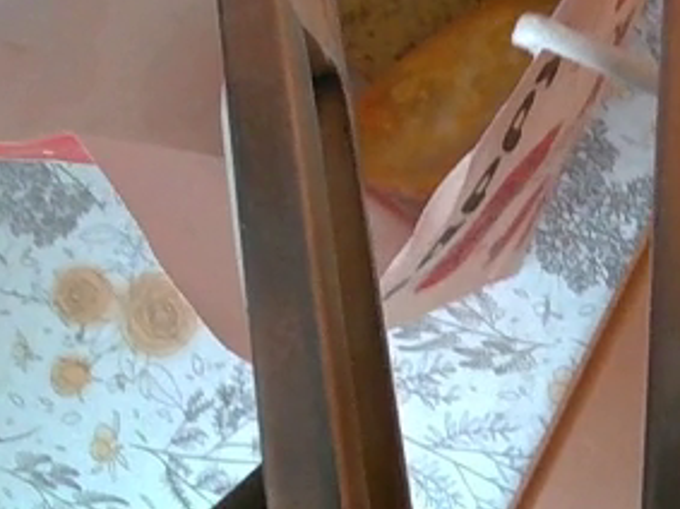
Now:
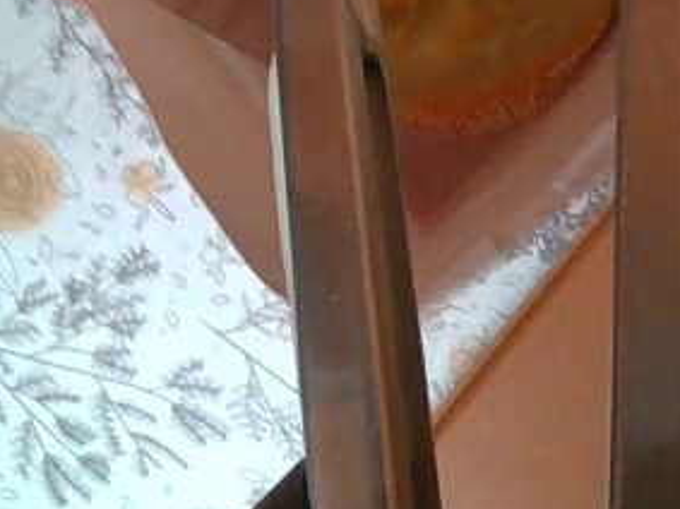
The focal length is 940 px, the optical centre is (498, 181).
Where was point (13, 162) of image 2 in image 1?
[159, 297]
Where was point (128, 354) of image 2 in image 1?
hidden
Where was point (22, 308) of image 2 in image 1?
[189, 417]
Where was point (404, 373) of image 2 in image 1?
on the gripper
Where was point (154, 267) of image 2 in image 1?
hidden
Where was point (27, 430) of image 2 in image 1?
out of view
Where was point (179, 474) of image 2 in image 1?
out of view
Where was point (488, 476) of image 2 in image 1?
[604, 491]
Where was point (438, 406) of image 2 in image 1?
[545, 436]
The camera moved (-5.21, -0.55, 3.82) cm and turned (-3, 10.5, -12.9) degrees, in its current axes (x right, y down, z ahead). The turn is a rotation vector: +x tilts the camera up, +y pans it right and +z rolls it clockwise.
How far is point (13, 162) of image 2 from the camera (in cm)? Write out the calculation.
Same point in image 1: (159, 297)
Lens distortion: small
With the camera's turn undone = (159, 297) rotated by (3, -10.5, 12.9) degrees = (-63, 150)
Disparity in x = -63 - 13 = -76 px
Pixels from centre = -63 - 498 = -561 px
Depth = (focal length · move right - pixels from centre · move ahead) / disparity = (940 · (-5.21) - (-561) · 3.82) / (-76) = (-4897.4 - (-2143.02)) / (-76) = -2754.38 / (-76) = 36.2 cm
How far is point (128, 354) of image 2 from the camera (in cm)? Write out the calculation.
Same point in image 1: hidden, so can't triangulate
Depth ≈ 36.3 cm
